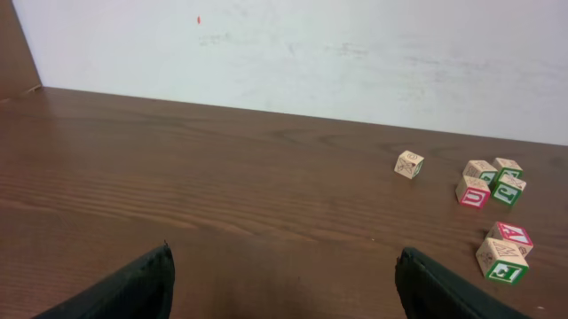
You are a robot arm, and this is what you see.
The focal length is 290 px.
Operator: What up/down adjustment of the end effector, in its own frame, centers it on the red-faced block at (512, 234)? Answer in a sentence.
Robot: For the arm to point straight at the red-faced block at (512, 234), its up/down shift in the tool frame is 14.1 centimeters down.
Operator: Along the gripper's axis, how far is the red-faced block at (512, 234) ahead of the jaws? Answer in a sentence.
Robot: Along the gripper's pointing direction, the red-faced block at (512, 234) lies ahead of the fingertips by 17.7 centimeters.
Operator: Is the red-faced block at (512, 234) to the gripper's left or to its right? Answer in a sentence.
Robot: Relative to the end effector, the red-faced block at (512, 234) falls on the right.
